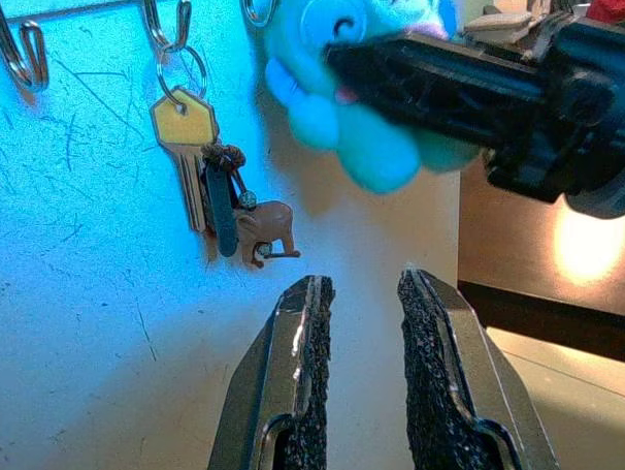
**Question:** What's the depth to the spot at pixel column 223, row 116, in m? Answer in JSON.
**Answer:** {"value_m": 0.159}

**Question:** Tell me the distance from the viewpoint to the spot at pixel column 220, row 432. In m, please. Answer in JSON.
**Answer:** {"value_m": 0.069}

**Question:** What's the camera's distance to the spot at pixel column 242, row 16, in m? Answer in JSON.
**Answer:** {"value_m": 0.157}

